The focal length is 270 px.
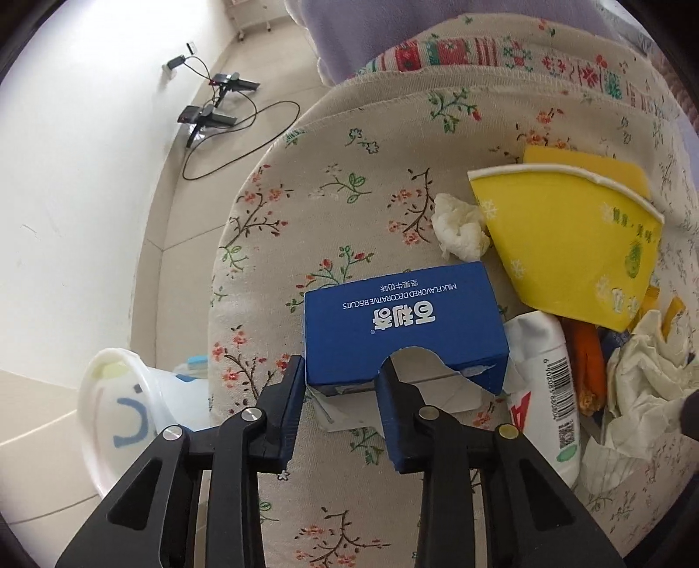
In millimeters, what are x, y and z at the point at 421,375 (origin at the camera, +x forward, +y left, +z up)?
(104, -32, -33)

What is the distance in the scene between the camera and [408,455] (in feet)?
0.207

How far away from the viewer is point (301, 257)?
0.166 m

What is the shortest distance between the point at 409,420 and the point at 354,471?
0.074m

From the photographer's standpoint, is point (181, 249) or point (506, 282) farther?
point (181, 249)

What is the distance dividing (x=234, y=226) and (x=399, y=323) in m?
0.137

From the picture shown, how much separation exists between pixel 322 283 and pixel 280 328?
0.118ft

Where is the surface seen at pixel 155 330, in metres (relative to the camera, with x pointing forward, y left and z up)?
(0.543, 0.461, -0.088)

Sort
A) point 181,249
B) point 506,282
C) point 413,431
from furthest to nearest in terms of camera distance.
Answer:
point 181,249 > point 506,282 > point 413,431

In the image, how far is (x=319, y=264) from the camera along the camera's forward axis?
16.3 centimetres

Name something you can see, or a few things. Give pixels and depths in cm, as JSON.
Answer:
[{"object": "floral cushion", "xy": [350, 183], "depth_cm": 17.3}, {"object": "blue biscuit box", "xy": [403, 325], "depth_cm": 11.4}, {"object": "small tissue ball", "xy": [458, 226], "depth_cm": 13.9}, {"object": "white bottle", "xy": [545, 384], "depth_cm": 9.3}]

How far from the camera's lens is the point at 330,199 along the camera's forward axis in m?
0.175

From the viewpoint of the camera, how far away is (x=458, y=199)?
0.162 m

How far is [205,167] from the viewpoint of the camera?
2.344 feet

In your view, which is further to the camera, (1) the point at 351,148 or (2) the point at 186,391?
(2) the point at 186,391

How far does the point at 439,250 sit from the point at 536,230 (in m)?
0.065

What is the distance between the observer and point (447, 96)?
0.114 meters

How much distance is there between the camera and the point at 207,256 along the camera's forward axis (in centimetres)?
58.9
